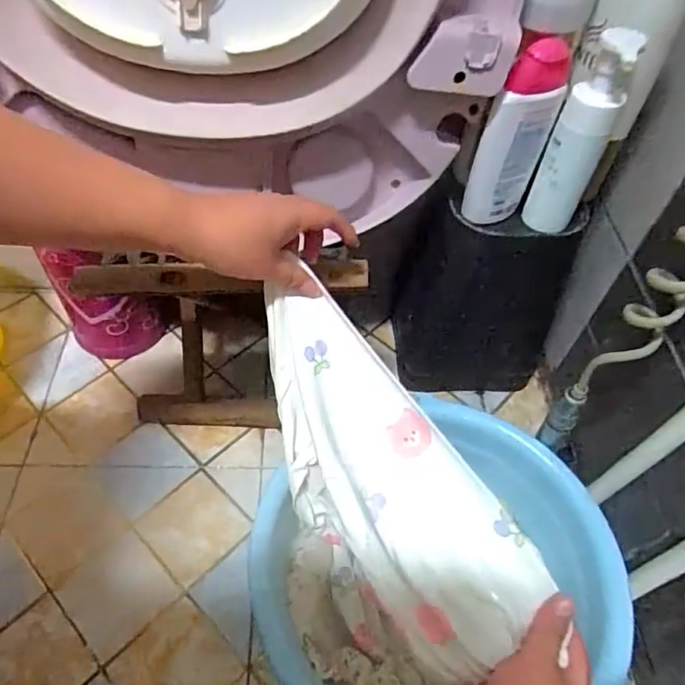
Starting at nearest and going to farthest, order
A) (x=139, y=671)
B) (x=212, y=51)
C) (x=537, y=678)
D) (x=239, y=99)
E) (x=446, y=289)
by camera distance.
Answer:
1. (x=537, y=678)
2. (x=212, y=51)
3. (x=239, y=99)
4. (x=139, y=671)
5. (x=446, y=289)

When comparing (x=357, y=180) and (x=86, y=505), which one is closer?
(x=357, y=180)

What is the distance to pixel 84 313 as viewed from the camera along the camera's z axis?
2.267 feet

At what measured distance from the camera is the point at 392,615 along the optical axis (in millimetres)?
407

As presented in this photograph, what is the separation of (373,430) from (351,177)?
252 millimetres

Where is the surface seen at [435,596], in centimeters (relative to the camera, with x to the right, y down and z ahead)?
(6.8, 18.7, 38.9)

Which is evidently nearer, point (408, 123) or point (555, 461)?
point (408, 123)

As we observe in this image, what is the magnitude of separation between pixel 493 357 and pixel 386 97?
0.383 meters

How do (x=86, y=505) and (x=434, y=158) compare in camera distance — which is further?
(x=86, y=505)

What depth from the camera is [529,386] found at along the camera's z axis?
763 millimetres

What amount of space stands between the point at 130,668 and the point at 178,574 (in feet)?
0.329

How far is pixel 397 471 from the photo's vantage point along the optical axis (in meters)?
0.422

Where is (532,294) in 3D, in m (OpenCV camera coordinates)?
(0.233, -0.058, 0.683)

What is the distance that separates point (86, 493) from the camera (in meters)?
0.637

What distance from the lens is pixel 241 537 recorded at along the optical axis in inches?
23.98

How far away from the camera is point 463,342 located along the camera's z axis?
0.737 m

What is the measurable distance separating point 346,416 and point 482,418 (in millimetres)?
208

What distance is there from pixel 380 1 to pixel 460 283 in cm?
34.5

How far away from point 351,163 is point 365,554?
0.355 metres

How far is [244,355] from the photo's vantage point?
0.783 meters

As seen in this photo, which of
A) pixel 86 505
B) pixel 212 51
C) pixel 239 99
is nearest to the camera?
pixel 212 51

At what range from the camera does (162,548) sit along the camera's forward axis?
598 millimetres

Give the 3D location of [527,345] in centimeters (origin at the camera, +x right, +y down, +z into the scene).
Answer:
(23.9, 0.6, 71.1)
